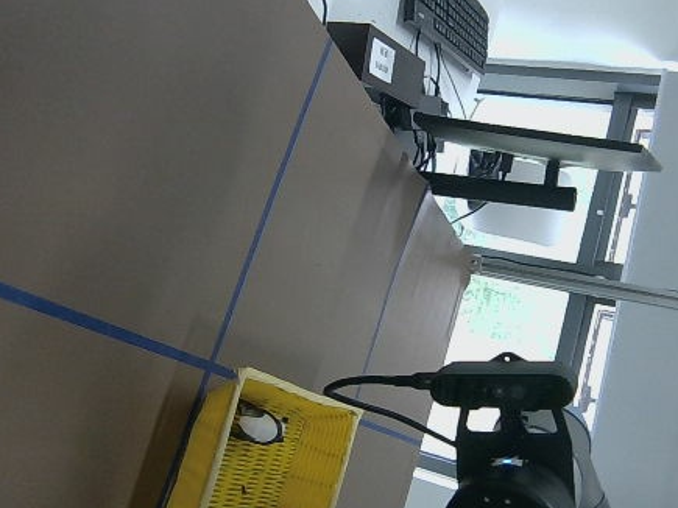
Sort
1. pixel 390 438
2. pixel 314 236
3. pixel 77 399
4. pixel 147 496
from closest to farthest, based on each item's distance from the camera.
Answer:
pixel 77 399, pixel 147 496, pixel 314 236, pixel 390 438

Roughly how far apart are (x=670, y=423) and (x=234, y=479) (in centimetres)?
204.1

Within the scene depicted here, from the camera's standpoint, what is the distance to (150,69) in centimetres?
60.0

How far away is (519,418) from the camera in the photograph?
45.7 cm

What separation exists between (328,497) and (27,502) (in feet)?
1.403

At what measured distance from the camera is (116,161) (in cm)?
58.5

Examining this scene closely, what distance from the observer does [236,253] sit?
75.3cm

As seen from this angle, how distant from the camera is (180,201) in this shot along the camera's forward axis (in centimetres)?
66.2

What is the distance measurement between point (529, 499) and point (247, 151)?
18.07 inches

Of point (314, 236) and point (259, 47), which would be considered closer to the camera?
point (259, 47)

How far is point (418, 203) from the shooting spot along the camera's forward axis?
1.184 m

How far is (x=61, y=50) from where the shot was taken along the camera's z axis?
1.709 ft

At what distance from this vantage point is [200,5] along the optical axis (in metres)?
0.638

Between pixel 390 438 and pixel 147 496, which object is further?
pixel 390 438

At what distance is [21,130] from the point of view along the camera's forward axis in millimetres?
505

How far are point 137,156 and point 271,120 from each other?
196 mm

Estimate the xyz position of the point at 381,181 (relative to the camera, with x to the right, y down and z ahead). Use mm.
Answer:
(61, -104, 1037)

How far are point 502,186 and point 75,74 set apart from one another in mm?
821

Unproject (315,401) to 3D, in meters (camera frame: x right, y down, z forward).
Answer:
(-0.026, 0.166, 0.820)

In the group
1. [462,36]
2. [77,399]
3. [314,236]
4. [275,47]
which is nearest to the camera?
[77,399]

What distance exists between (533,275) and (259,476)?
827 millimetres

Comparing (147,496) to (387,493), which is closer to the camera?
(147,496)

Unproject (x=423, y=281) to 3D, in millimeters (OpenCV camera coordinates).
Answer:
(149, 48, 1276)
